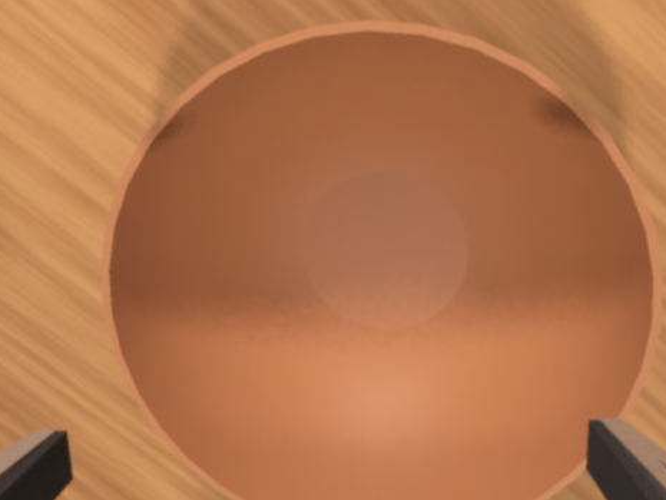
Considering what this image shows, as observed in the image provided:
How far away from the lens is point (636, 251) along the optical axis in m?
0.192

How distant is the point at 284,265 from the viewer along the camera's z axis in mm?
283

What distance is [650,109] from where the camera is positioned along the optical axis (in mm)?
244

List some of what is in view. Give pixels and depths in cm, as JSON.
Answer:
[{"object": "bowl", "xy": [381, 282], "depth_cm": 28.2}]

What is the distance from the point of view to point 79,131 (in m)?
0.286

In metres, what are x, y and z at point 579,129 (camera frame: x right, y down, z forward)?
(0.081, -0.039, 0.184)

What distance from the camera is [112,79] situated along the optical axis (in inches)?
10.88

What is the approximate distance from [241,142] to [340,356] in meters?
0.116

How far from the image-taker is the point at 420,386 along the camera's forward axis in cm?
28.0

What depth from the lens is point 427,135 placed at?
249 millimetres

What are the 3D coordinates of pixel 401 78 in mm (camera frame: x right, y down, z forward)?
(27, -66, 221)

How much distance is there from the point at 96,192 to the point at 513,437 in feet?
0.747

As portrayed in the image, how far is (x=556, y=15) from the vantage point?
0.785 feet

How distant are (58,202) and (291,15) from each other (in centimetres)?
14.9
